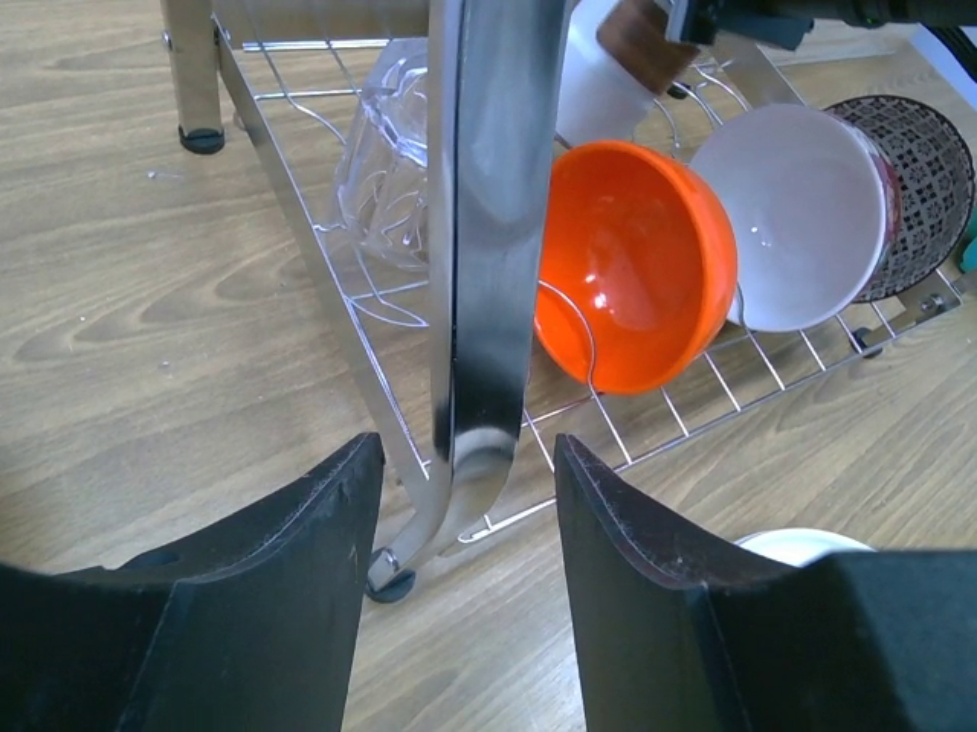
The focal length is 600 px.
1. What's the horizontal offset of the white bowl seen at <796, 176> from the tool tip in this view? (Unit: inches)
Right 6.2 in
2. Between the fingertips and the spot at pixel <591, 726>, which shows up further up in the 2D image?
The fingertips
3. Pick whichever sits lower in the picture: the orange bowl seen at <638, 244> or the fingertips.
The fingertips
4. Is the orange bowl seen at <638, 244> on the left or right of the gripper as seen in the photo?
Right
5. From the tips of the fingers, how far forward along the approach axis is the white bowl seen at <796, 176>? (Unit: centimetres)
18.4 cm
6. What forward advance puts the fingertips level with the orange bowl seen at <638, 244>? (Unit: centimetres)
14.4 cm
